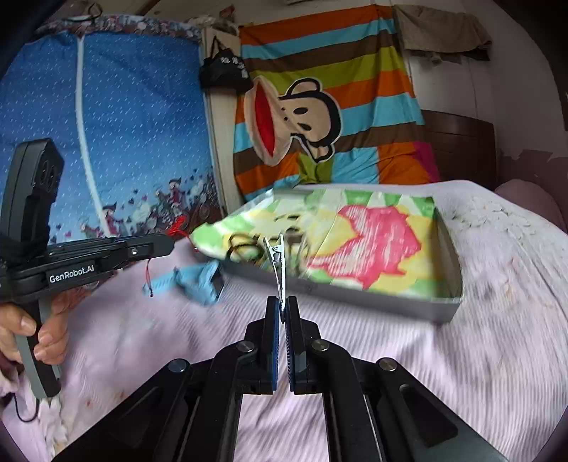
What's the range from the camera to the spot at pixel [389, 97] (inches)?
40.2 inches.
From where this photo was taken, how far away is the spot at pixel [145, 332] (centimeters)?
18.9 centimeters.
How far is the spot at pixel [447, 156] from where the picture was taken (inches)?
42.0 inches.
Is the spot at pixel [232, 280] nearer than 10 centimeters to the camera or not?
No.
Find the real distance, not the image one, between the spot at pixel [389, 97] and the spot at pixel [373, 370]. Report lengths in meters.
1.543 meters.
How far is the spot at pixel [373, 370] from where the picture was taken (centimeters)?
6.5 centimeters.
